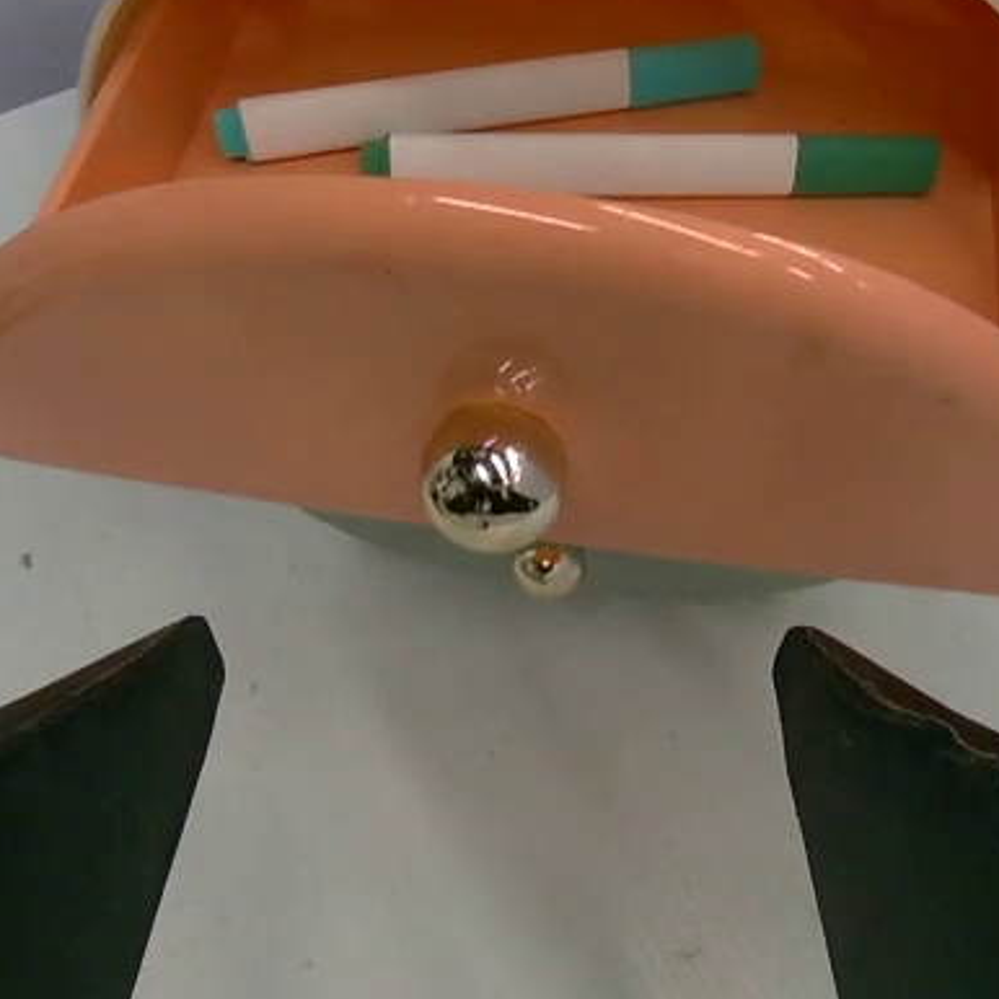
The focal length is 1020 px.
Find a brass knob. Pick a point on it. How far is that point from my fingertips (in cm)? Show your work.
Where the fingertips would meet: pixel (493, 651), depth ≈ 14.9 cm
Brass knob: pixel (493, 485), depth ≈ 15.1 cm
Ahead = object depth - fingertip depth = 15.1 - 14.9 = 0.2 cm
Right of the fingertips ≈ 0.0 cm
Down from the fingertips ≈ -2.4 cm
Straight-line distance = √(ahead² + right² + down²) = √(0.2² + 0.0² + (-2.4)²) = 2.4 cm
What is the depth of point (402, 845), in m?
0.331
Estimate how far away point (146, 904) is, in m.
0.126
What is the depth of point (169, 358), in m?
0.156
